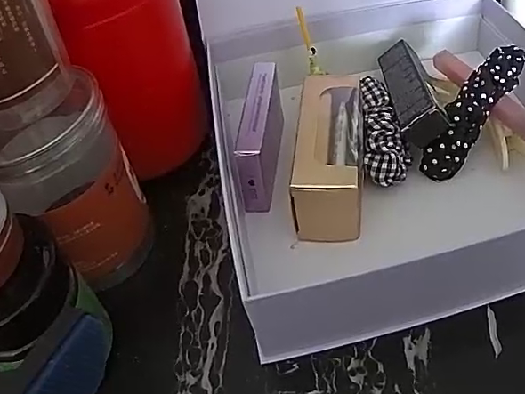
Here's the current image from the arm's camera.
If a vertical line swept across the image from left to right, which would it hit last: the black tube or the red canister?
Answer: the black tube
If the photo is rotated 90 degrees clockwise, which ends up farther right: the red canister or the polka-dot hair clip?
Answer: the red canister
Numbering the items starting from the image's left edge, which gets number 1, the red canister or the checkered scrunchie?
Answer: the red canister
If a scanner read this picture from top to bottom, which of the checkered scrunchie or the red canister would get scanned first?
Answer: the red canister
If a hook dragged the polka-dot hair clip horizontally until it reached the nearer side edge of the picture, would it move right or left?
Answer: right
When the polka-dot hair clip and the checkered scrunchie are slid together sideways, which edge of the polka-dot hair clip makes contact, left or right?
Answer: left
